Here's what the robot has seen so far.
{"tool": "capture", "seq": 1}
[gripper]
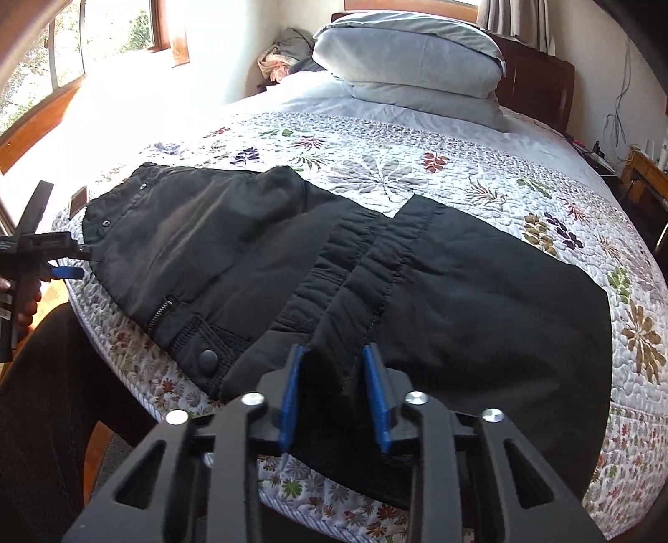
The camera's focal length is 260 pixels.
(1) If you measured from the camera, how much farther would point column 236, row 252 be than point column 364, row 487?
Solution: 11.9cm.
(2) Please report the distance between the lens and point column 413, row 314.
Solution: 12.7cm.
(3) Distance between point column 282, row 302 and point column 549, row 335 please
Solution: 17.4cm.
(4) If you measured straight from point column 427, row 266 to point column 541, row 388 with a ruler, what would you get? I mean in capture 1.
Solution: 9.9cm.
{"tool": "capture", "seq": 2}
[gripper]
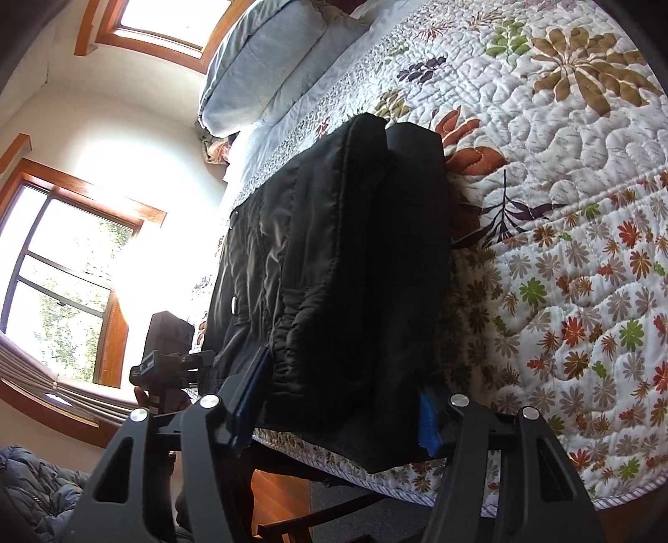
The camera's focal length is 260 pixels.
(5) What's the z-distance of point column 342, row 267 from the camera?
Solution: 10.4cm.
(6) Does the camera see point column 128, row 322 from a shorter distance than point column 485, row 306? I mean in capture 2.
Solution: No.
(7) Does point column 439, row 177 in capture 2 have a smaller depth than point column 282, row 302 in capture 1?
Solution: Yes.
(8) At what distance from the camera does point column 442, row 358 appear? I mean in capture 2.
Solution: 13.4cm.
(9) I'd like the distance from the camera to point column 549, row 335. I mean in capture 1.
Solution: 10.7cm.
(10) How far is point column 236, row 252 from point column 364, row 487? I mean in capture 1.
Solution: 20.4cm.
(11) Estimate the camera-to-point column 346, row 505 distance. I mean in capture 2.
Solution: 41.9cm.
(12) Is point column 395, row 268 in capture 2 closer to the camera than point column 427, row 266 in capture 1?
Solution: Yes.
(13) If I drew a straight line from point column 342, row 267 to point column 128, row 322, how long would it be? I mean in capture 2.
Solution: 171.8cm.
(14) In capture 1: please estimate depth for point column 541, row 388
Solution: 9.6cm.
